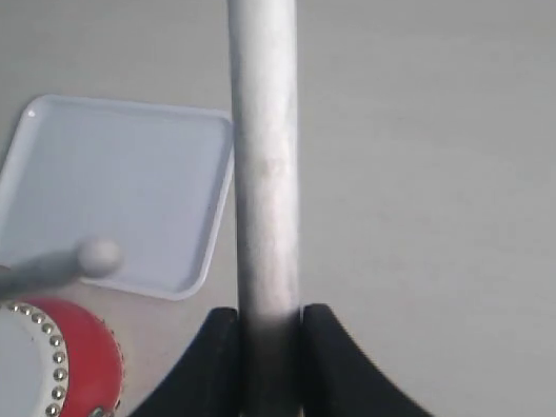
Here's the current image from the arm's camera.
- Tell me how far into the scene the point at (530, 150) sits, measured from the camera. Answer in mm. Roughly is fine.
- Approximately 454 mm
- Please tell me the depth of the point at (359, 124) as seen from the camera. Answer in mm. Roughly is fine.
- Approximately 497 mm
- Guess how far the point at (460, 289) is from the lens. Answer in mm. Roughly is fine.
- Approximately 433 mm
